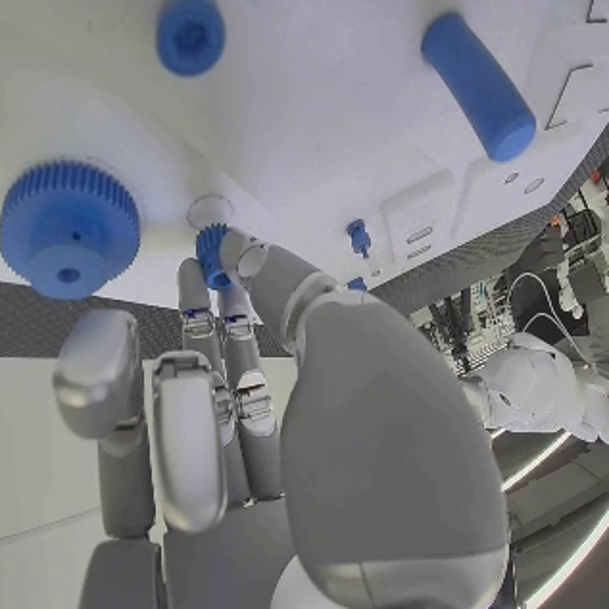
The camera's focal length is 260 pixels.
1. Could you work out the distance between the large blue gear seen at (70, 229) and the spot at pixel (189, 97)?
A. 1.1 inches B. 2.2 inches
B
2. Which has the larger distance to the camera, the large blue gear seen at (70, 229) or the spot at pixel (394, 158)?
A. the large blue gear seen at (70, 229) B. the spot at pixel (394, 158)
B
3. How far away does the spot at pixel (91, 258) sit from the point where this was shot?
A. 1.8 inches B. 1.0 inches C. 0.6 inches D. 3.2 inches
D
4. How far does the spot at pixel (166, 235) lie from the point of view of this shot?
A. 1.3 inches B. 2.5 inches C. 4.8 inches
C
